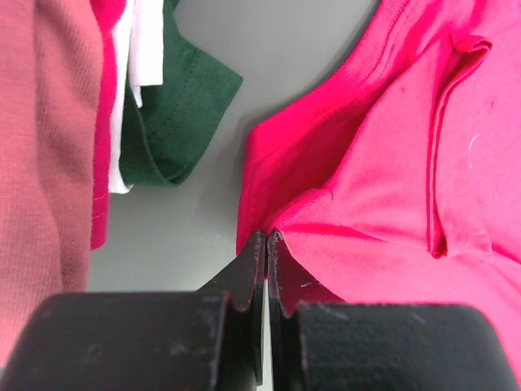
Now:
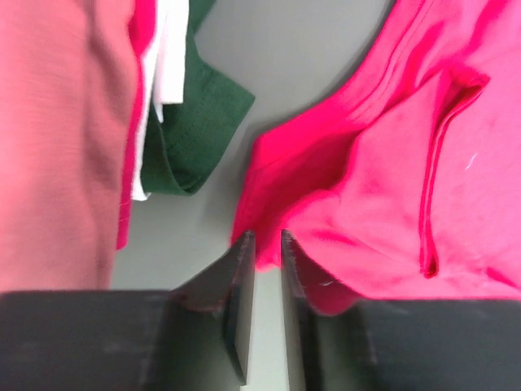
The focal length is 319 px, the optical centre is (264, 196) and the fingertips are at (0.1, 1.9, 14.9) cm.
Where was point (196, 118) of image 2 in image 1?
[179, 102]
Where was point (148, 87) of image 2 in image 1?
[121, 66]
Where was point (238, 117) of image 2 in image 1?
[225, 100]
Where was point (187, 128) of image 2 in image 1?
[169, 113]
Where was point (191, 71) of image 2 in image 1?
[171, 50]
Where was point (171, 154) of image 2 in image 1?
[153, 142]
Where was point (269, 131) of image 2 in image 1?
[263, 122]
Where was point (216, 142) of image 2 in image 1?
[202, 127]
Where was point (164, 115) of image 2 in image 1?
[142, 99]
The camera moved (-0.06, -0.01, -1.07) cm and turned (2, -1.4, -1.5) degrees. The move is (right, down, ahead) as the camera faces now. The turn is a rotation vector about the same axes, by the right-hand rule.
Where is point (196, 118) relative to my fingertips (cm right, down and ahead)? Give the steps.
Same point in image 1: (179, 102)
Lens distortion: small
Corrected for the turn = (179, 102) rotated by (-2, 1.4, 1.5) degrees = (190, 112)
Disparity in x = 190 − 196 = -6 px, too small to triangulate
Depth ≈ 15.6 cm
Right of the camera = (x − centre x) × depth / focal length = (196 − 264) × 15.6 / 319 = -3.3 cm
Down from the camera = (y − centre y) × depth / focal length = (118 − 196) × 15.6 / 319 = -3.8 cm
From the fingertips = (right, down, depth) − fingertips = (-3.3, -3.8, 15.6) − (0.1, 1.9, 14.9) = (-3.4, -5.7, 0.7) cm
Would closing now pinch that exact spot? no
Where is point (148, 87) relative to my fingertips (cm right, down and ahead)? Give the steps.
Same point in image 1: (121, 66)
Lens distortion: small
Corrected for the turn = (121, 66) rotated by (-2, 1.4, 1.5) degrees = (135, 77)
Disparity in x = 135 − 148 = -13 px
Pixels from centre = 135 − 264 = -129 px
Depth = (focal length × move right − pixels from centre × move ahead) / disparity = (319 × (-0.06) − (-129) × (-1.07)) / (-13) = (-19.14 − 138.03) / (-13) = -157.17 / (-13) = 12.1 cm
Right of the camera = (x − centre x) × depth / focal length = (148 − 264) × 12.1 / 319 = -4.4 cm
Down from the camera = (y − centre y) × depth / focal length = (87 − 196) × 12.1 / 319 = -4.1 cm
From the fingertips = (right, down, depth) − fingertips = (-4.4, -4.1, 12.1) − (0.1, 1.9, 14.9) = (-4.5, -6.0, -2.8) cm
Would closing now pinch that exact spot? no
